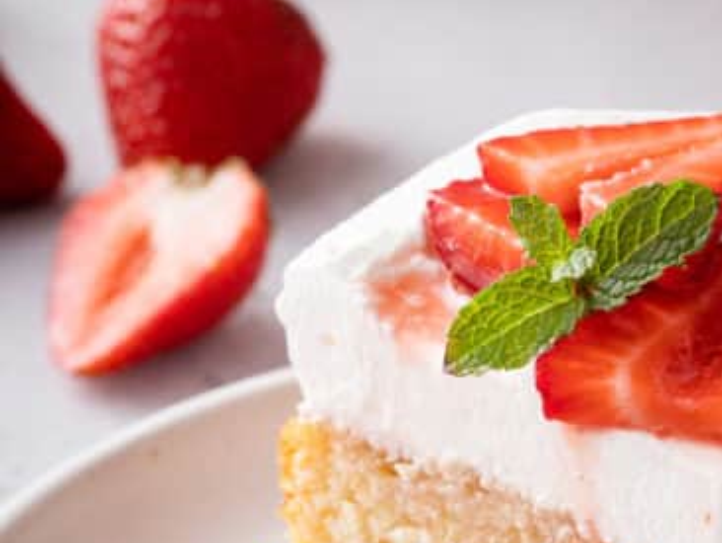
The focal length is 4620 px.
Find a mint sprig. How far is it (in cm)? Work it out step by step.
Position in the image: (577, 271)
Edge pixels: (446, 354), (711, 188)
Apparent span = sqrt((711 - 446)**2 + (354 - 188)**2) = 313 px
Actual span ~ 3.6 cm
Depth = focal length * actual span / apparent span = 4620 * 3.6 / 313 = 53.1 cm
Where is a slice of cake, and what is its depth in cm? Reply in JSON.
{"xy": [584, 494], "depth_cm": 53.9}
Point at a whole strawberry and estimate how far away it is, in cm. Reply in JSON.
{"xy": [204, 52], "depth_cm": 70.8}
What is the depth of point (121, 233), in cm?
68.6
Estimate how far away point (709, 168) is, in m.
0.558
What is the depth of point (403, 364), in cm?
55.3
